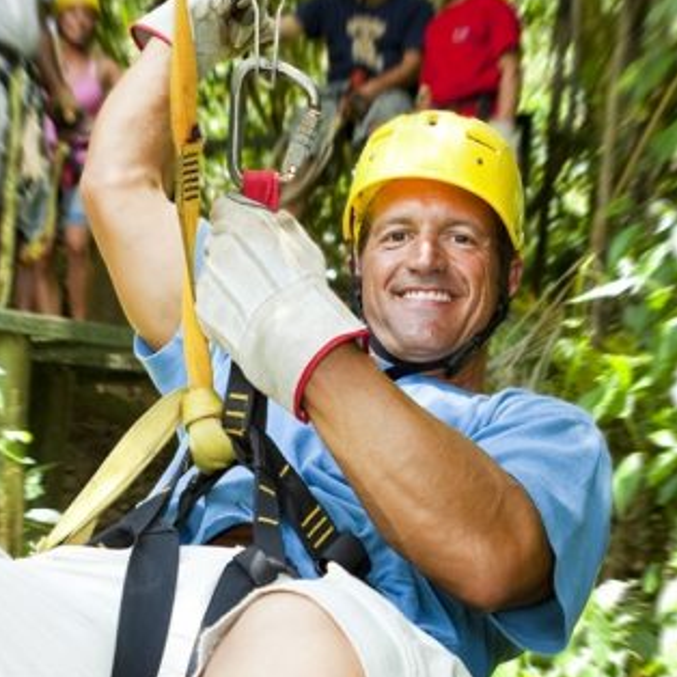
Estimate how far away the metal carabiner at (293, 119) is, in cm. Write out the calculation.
Endpoints: (282, 59), (283, 183)
True size ≈ 15.9 cm
Apparent size = √((283 - 282)² + (183 - 59)²) = 124 px
Focal length ≈ 1150 px
Distance = focal length × true size / apparent size = 1150 × 15.9 / 124 = 147.5 cm
